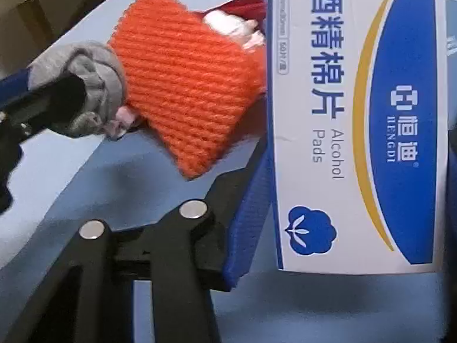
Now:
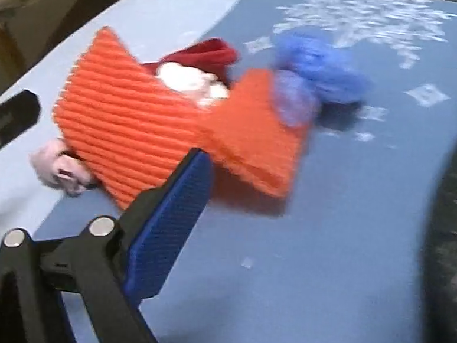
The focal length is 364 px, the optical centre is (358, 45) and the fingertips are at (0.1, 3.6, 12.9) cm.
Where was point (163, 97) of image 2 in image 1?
[211, 38]
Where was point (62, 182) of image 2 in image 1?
[104, 127]
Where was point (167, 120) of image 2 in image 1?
[214, 58]
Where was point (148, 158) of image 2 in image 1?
[194, 93]
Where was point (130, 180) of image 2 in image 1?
[175, 115]
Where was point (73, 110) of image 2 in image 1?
[121, 54]
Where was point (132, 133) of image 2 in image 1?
[180, 71]
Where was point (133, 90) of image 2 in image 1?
[181, 33]
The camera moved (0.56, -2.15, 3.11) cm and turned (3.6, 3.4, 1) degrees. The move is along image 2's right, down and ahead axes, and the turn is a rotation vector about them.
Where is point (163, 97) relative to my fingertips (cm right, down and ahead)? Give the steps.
Match in image 1: (211, 38)
Lens distortion: too large to triangulate
Depth ≈ 21.0 cm
Right of the camera ≈ -12.6 cm
Down from the camera ≈ 3.4 cm
From the fingertips = (right, down, depth) - fingertips = (-12.6, 3.4, 21.0) - (0.1, 3.6, 12.9) = (-12.7, -0.2, 8.1) cm
Is that point where the fingertips would close? no
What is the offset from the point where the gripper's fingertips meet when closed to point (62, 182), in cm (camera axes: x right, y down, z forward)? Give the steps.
Match in image 1: (104, 127)
Lens distortion: too large to triangulate
Depth ≈ 20.4 cm
Right of the camera ≈ -23.8 cm
Down from the camera ≈ 11.1 cm
From the fingertips = (right, down, depth) - fingertips = (-23.8, 11.1, 20.4) - (0.1, 3.6, 12.9) = (-23.9, 7.5, 7.5) cm
Is that point where the fingertips would close? no
